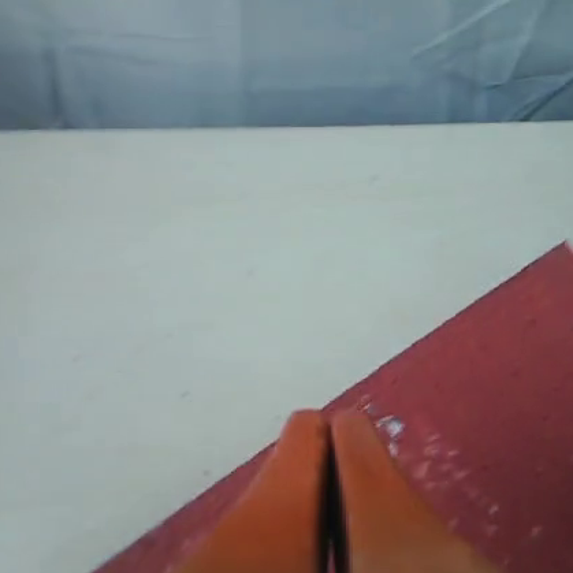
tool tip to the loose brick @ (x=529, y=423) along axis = 11.2 cm.
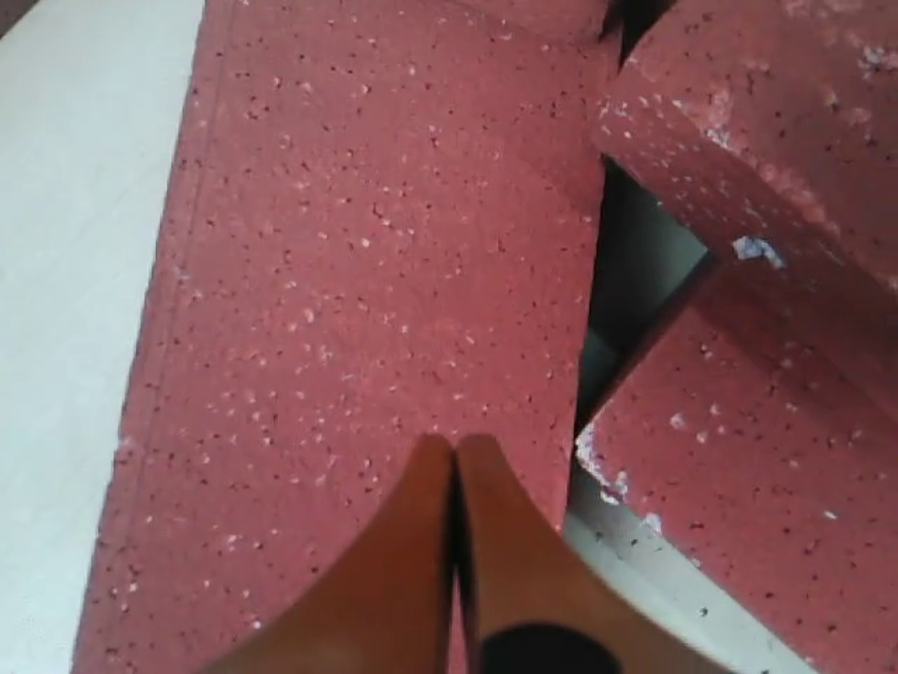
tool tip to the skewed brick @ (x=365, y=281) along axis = 7.7 cm.
